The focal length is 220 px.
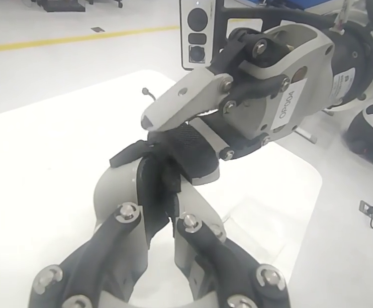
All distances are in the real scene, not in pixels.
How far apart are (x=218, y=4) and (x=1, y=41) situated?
7.858 ft

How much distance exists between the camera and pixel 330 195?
1.637 metres

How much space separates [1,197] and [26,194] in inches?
1.31

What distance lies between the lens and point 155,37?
2802mm

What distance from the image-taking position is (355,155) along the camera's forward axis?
2.132 meters

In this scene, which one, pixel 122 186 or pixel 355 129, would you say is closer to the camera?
pixel 122 186

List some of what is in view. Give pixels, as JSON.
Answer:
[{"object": "black zip tie", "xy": [128, 155]}]

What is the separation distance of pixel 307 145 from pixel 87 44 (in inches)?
89.05

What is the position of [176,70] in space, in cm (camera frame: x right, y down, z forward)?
(-12.9, -87.4, 239.0)

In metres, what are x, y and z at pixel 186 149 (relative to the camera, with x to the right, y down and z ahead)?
(-0.001, -0.002, 0.131)

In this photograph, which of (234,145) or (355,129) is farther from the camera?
(355,129)

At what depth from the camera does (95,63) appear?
6.516 feet

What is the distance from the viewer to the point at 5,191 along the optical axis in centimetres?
30.8

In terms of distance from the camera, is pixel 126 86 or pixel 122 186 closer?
pixel 122 186

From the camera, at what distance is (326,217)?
147.4 cm

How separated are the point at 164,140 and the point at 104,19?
10.583 feet

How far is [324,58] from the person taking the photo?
145 millimetres

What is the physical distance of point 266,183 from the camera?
502 mm
